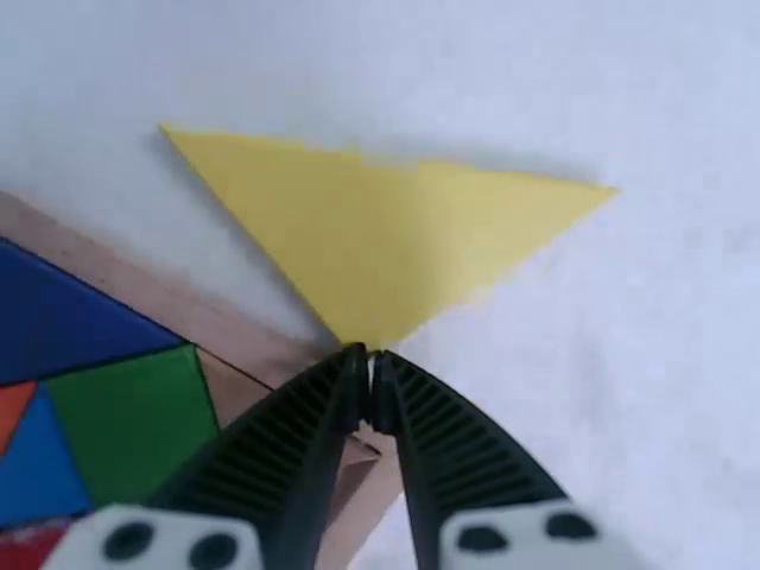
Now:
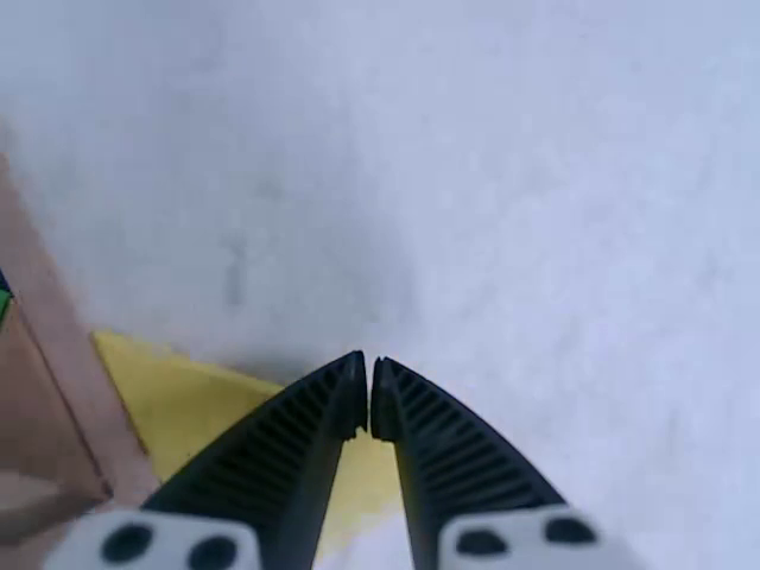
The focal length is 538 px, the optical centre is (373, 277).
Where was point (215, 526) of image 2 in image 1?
on the gripper
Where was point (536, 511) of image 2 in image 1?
on the gripper
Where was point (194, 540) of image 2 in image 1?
on the gripper
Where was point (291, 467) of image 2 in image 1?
on the gripper
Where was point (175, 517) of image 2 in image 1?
on the gripper
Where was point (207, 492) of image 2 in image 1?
on the gripper
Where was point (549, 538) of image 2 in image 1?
on the gripper
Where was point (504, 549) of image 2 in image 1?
on the gripper
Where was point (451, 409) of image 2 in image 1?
on the gripper
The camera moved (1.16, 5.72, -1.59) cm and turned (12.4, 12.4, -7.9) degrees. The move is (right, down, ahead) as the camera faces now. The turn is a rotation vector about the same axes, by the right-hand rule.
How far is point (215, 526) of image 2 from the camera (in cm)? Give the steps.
Same point in image 1: it moves with the camera, so can't triangulate
Estimated depth ≈ 7.6 cm
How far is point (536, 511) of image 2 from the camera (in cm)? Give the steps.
Same point in image 1: it moves with the camera, so can't triangulate
Estimated depth ≈ 8.1 cm
